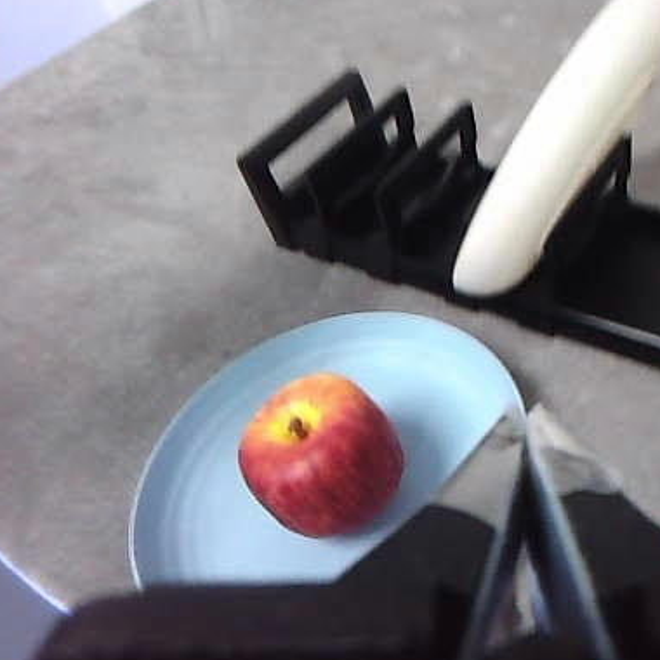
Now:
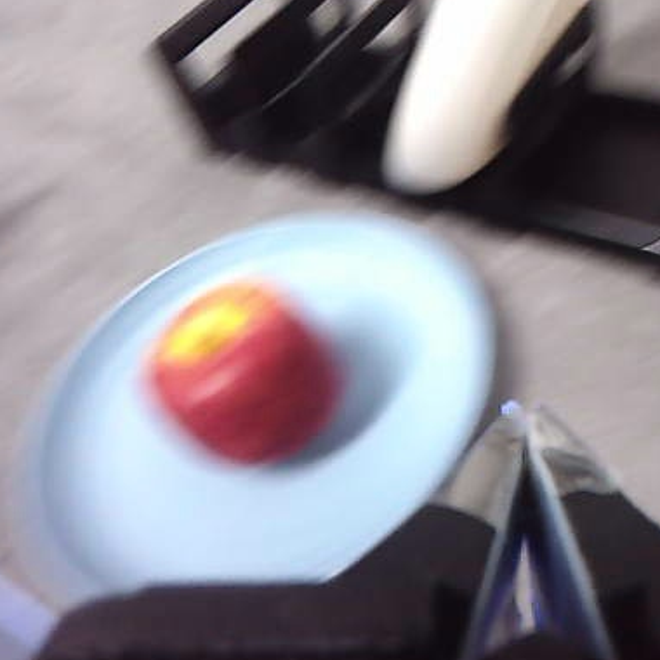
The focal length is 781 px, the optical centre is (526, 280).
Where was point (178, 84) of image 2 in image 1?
[262, 187]
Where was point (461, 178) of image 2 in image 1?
[510, 286]
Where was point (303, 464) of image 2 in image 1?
[368, 535]
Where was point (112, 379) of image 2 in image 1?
[197, 452]
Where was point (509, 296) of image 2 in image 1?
[548, 390]
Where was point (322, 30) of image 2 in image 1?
[386, 140]
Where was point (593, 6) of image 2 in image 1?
[629, 138]
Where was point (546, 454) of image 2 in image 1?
on the gripper
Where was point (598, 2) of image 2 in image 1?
[633, 134]
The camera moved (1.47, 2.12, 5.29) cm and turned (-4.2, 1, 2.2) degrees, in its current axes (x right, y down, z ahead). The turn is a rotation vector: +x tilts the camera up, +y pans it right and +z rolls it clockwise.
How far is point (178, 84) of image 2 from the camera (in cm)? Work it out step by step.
Same point in image 1: (262, 187)
Lens distortion: small
Without the rotation = (262, 187) rotated by (4.2, -1, -2.2) degrees = (239, 138)
Parallax in x = 239 − 178 = 61 px
Pixels from centre = 239 − 526 = -287 px
Depth = (focal length × move right − pixels from centre × move ahead) ÷ parallax = (781 × 1.47 − (-287) × 5.29) ÷ 61 = (1148.07 − (-1518.23)) ÷ 61 = 2666.3 ÷ 61 = 43.7 cm
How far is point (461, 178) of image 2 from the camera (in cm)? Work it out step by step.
Same point in image 1: (510, 286)
Lens distortion: small
Without the rotation = (510, 286) rotated by (4.2, -1, -2.2) degrees = (495, 230)
Parallax in y = 230 − 178 = 52 px
Pixels from centre = 230 − 280 = -50 px
Depth = (focal length × move down − pixels from centre × move ahead) ÷ parallax = (781 × 2.12 − (-50) × 5.29) ÷ 52 = (1655.72 − (-264.5)) ÷ 52 = 1920.22 ÷ 52 = 36.9 cm
